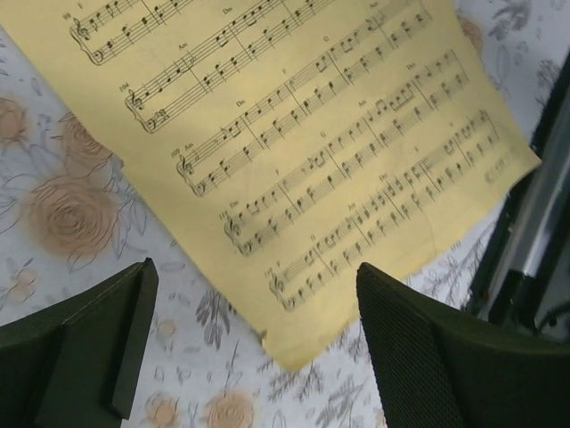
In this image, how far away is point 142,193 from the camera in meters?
0.20

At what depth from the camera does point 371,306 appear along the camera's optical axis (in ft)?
0.42

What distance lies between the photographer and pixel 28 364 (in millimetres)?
64

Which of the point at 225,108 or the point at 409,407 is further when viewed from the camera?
the point at 225,108

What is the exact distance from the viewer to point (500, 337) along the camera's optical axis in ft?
0.25

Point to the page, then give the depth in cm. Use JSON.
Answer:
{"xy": [298, 134], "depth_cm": 21.4}

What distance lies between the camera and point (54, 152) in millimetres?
184

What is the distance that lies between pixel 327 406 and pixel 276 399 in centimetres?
3.3

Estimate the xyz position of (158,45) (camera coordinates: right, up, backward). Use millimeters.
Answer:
(-65, 87, -193)

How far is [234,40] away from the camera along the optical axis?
20.2cm

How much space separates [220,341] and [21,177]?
13.5 cm

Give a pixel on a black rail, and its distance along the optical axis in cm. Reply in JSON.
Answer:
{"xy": [565, 169], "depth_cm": 25.8}

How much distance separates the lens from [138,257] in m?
0.20

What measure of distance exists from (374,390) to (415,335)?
16.9 centimetres

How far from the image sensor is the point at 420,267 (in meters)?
0.24

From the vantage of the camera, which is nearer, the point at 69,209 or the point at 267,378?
the point at 69,209

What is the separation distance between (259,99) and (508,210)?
17.7 cm

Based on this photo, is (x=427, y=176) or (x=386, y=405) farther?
(x=427, y=176)

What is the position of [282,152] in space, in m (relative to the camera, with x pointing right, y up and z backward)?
(-0.002, 0.034, -0.213)
